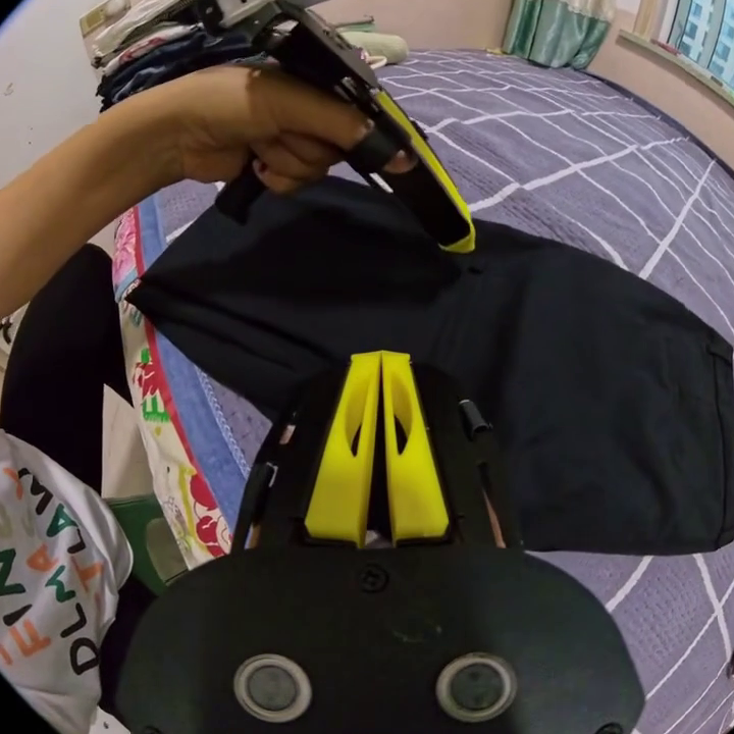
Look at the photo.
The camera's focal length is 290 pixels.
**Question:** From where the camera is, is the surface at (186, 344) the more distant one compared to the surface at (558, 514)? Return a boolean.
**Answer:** True

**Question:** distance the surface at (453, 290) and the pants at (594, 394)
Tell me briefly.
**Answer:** Just about 16.8 centimetres.

